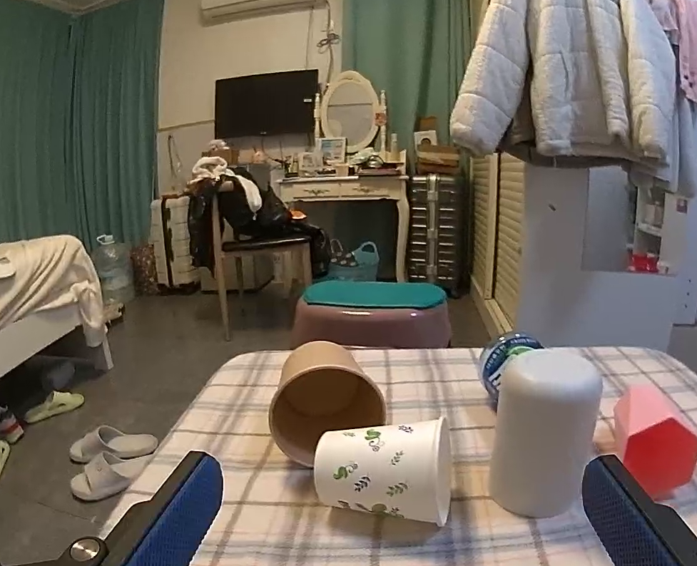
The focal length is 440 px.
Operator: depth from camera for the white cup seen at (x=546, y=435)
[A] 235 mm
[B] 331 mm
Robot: [A]
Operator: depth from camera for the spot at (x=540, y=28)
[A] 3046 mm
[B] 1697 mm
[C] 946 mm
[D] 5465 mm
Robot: [C]
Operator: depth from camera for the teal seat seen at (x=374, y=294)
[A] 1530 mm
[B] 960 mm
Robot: [B]
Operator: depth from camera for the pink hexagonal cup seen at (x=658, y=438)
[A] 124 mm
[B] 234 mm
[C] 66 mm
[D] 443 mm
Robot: [B]
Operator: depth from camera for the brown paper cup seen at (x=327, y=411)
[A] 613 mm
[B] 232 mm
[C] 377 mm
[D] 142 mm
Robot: [C]
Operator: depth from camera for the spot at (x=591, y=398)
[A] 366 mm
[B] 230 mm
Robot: [B]
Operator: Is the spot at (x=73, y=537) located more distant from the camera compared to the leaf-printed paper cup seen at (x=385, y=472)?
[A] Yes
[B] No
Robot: [A]
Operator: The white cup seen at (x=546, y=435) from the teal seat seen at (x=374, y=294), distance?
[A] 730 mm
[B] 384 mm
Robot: [A]
